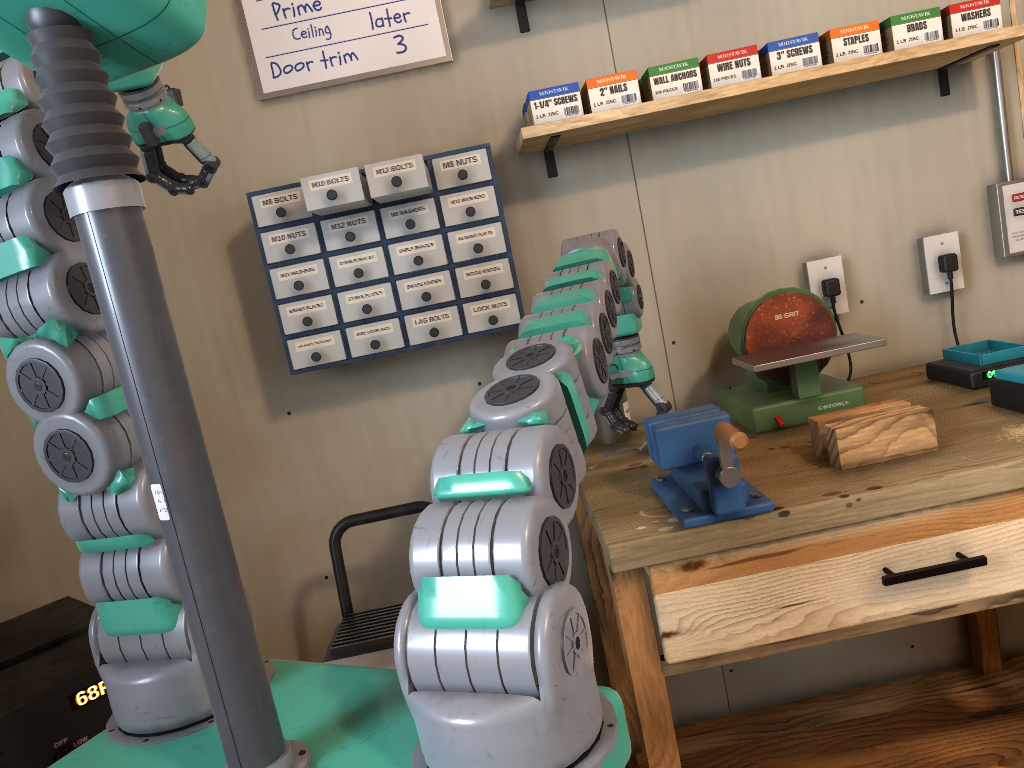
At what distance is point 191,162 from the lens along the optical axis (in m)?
1.57

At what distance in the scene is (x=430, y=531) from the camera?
70.3 centimetres

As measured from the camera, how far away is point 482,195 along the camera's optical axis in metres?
1.45

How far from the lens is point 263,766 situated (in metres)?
0.71

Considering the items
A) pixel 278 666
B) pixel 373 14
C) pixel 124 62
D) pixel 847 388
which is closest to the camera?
pixel 124 62

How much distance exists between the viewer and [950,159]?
1.62 metres

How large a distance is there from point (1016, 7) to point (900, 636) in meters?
1.33

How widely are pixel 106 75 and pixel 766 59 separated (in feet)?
3.77

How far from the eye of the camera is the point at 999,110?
1592 millimetres

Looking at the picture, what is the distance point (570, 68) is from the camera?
1.57 meters

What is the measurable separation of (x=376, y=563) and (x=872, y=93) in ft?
4.57

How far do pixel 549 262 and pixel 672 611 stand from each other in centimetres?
80.4

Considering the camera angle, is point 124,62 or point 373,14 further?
point 373,14

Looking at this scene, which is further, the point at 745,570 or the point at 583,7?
the point at 583,7

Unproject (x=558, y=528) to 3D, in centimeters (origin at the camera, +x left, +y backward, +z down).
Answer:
(-4.1, -71.1, 12.8)

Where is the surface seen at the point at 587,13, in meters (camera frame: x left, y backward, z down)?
(-0.147, -1.560, -0.720)

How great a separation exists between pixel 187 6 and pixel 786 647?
1014 mm

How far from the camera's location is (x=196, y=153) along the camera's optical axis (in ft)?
3.84

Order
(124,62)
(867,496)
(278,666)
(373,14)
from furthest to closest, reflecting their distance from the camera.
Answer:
(373,14), (867,496), (278,666), (124,62)

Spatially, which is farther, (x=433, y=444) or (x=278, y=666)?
(x=433, y=444)

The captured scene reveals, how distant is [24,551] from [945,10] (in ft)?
6.78

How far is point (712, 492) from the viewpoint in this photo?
100.2 cm

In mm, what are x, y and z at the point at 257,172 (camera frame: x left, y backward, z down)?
(502, -1581, -417)
